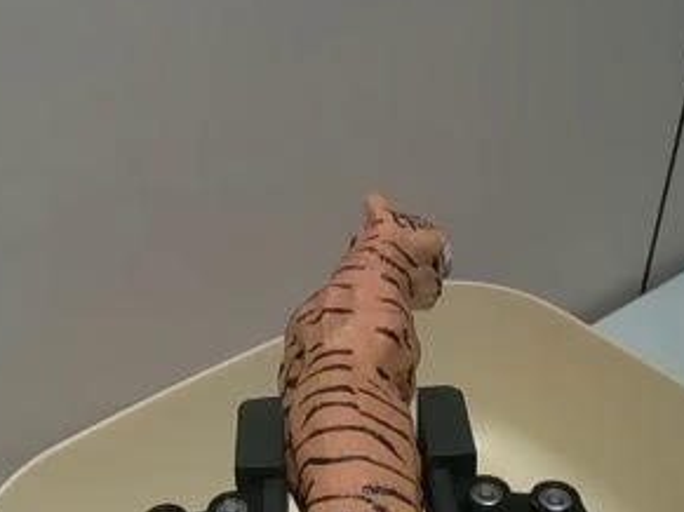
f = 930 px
Measured from the camera, point 318,217 is 0.34 metres away.
The nearer to the camera, of point 558,196 and point 323,210, is point 323,210.
Looking through the camera, point 497,379 is about 0.40 metres away.
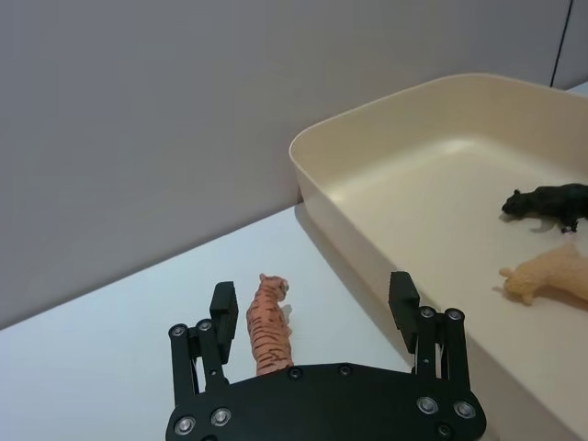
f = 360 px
Measured from the camera, point 41,289 is 0.32 metres away.
The nearer to the camera, of point 511,404 and point 442,41, is point 511,404.
Looking through the camera, point 537,378 is about 0.22 metres away.
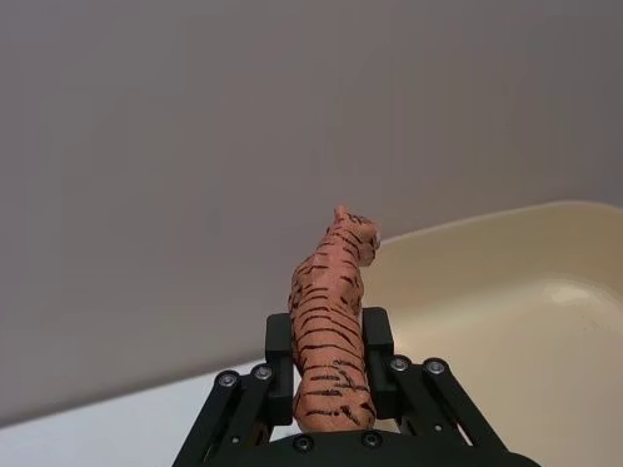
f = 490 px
Measured from the camera, point 464,173 is 0.34 metres away.
The nearer to the camera, of point 227,322 and point 208,110, is point 208,110.
Looking through the camera, point 377,407 is about 0.15 metres away.
